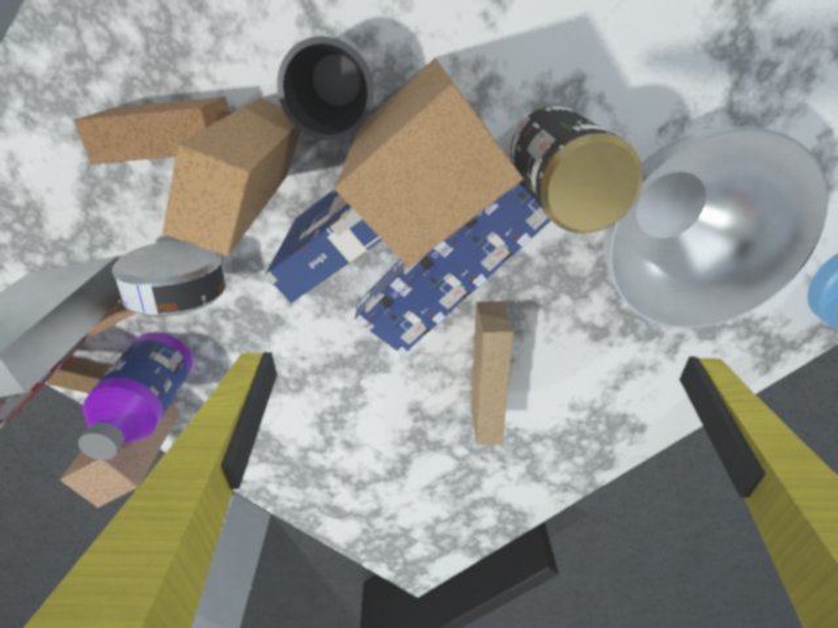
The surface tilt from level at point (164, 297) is 14°.
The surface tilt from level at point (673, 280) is 51°.
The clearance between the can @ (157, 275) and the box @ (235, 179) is 3 inches.
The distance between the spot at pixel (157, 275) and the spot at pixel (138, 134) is 4 inches.
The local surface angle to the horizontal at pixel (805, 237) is 84°.
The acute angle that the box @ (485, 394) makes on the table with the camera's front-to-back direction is 1°.
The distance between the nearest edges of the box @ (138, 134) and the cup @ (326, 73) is 2 inches.
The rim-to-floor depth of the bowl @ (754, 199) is 3 inches.
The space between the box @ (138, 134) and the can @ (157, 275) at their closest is 3 inches.
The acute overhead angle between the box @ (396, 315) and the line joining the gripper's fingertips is 47°.
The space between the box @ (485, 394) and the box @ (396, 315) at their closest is 1 inch.
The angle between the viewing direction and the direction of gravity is 30°.
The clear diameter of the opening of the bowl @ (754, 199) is 6 inches.
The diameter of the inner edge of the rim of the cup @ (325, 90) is 2 inches.
